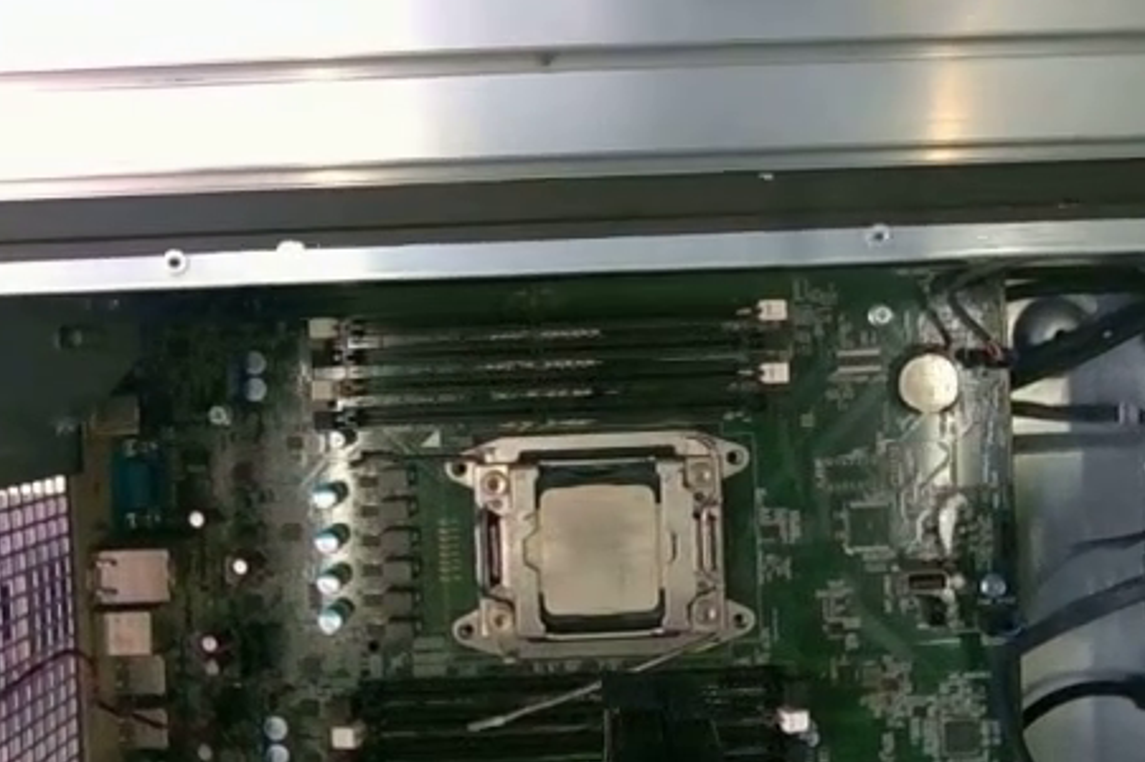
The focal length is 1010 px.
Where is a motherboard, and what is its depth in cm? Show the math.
Pixel: (412, 511)
Endpoints: (92, 592), (1009, 533)
Apparent size = sqrt((1009 - 92)^2 + (592 - 533)^2) = 919 px
Physical size: about 30.6 cm
Distance from the camera = focal length * physical size / apparent size = 1010 * 30.6 / 919 = 33.6 cm
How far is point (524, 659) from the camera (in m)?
0.35
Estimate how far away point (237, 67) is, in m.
0.38
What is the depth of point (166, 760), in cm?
34.2
